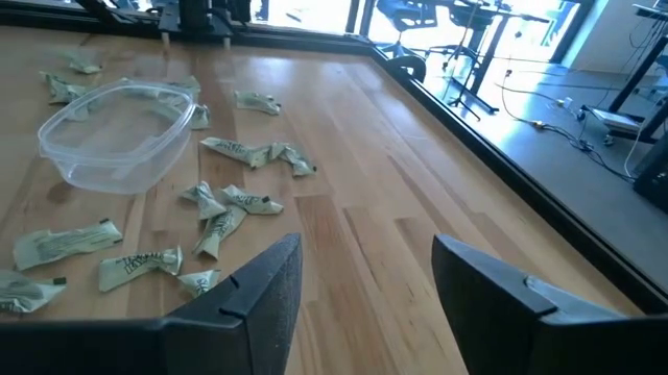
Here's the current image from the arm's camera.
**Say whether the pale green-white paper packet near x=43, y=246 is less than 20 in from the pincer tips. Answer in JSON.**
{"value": true}

